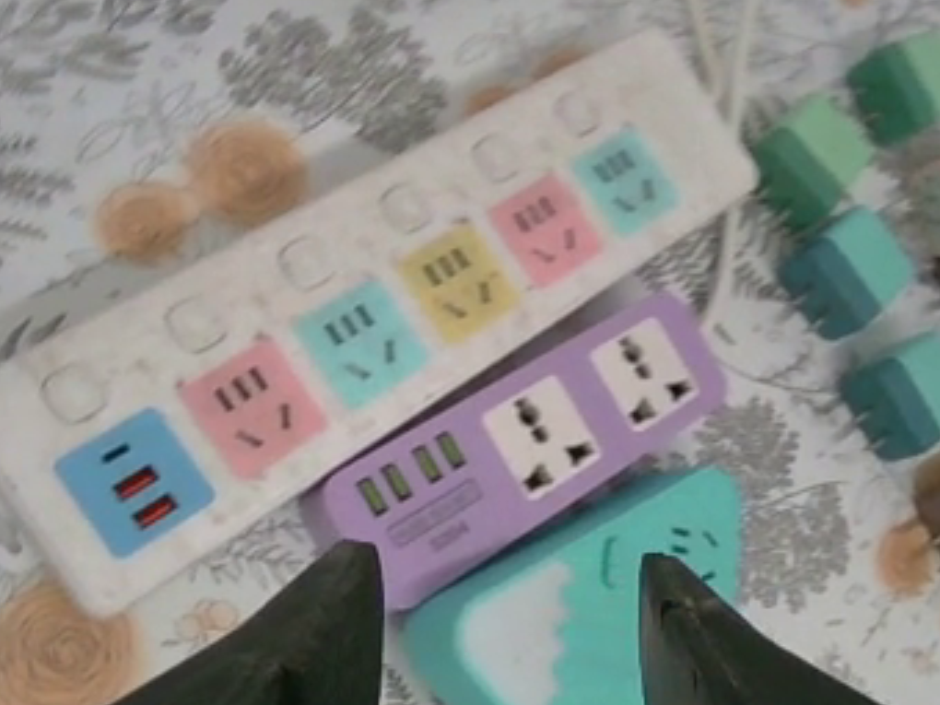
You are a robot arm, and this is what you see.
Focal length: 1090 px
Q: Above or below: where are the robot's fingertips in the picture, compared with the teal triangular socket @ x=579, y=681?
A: above
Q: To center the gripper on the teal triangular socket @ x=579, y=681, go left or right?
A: right
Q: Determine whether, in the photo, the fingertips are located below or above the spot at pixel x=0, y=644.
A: above
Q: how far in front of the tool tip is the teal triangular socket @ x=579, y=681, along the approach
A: 0.080 meters
